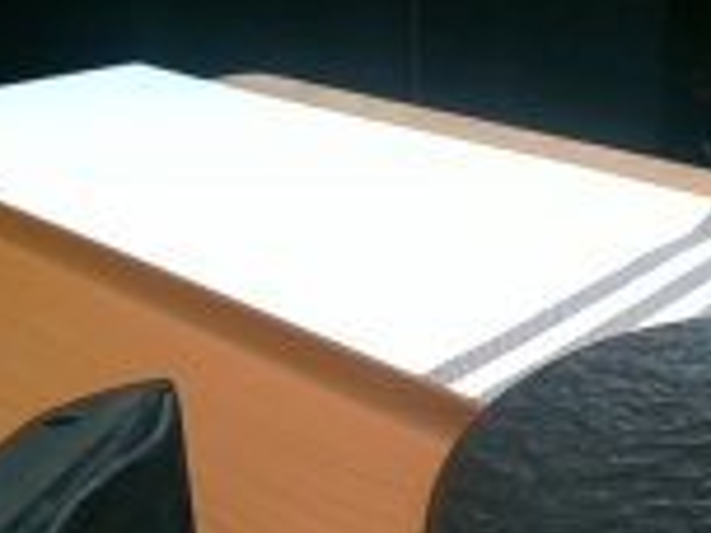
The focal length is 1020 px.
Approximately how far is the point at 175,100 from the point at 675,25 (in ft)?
3.933

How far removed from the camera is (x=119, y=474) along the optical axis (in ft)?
0.263

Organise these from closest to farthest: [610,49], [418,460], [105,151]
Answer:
1. [418,460]
2. [105,151]
3. [610,49]

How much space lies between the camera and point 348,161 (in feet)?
1.844

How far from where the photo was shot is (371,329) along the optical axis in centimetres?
36.7

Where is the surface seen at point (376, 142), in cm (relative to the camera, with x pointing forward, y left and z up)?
(59.2, -1.5, 6.9)

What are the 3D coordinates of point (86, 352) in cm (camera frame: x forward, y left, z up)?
(36.0, 8.6, -3.0)

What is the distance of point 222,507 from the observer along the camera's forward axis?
0.880ft

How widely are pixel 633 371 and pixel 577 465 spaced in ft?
0.147

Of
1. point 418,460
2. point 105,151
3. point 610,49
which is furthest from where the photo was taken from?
point 610,49

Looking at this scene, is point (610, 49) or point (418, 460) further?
point (610, 49)

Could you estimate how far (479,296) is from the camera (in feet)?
1.265

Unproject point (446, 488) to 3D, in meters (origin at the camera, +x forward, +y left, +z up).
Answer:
(0.229, -0.021, -0.051)

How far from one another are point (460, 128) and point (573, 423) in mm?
416

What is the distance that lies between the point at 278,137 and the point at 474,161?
124mm

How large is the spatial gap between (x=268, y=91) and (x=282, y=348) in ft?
1.591

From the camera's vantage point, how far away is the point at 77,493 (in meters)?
0.076

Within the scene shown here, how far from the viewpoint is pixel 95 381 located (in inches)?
13.42

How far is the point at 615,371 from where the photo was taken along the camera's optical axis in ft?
0.913

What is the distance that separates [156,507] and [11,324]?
31.7cm

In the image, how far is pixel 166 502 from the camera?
0.086 m
